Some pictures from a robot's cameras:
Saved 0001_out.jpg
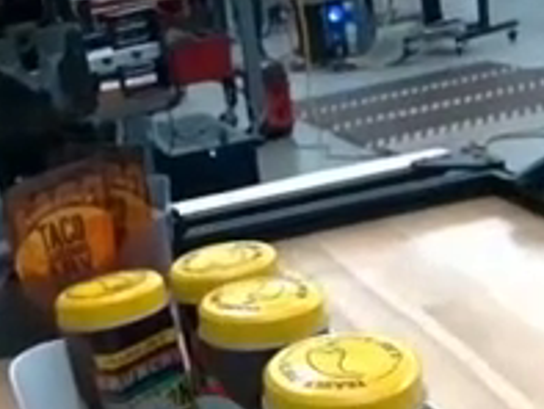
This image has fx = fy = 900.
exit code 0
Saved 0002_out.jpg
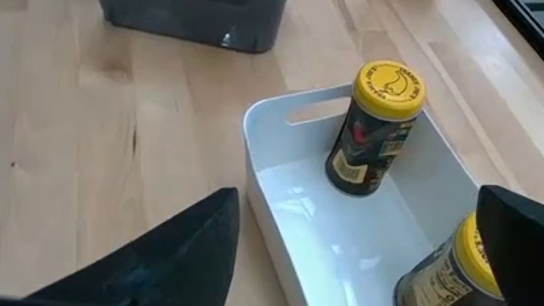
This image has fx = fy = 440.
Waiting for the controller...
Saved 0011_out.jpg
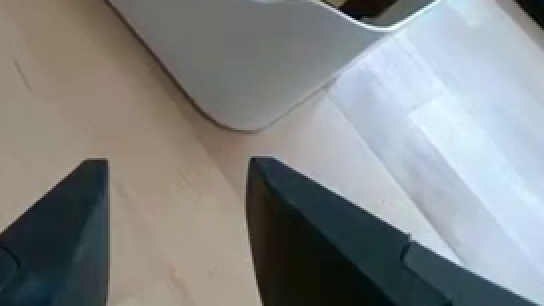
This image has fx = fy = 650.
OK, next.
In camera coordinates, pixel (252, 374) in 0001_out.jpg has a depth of 34 cm.
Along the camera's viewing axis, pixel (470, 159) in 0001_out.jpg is 85 cm out.
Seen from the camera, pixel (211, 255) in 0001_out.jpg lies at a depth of 40 cm.
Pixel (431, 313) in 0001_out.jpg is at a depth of 59 cm.
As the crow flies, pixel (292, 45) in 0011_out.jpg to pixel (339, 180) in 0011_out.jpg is 9 cm.
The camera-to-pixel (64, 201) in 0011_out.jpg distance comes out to 8 cm.
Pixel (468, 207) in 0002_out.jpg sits 30 cm from the camera.
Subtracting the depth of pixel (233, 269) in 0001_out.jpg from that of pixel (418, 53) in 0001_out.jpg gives 508 cm.
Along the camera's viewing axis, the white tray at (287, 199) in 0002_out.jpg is 36 cm out.
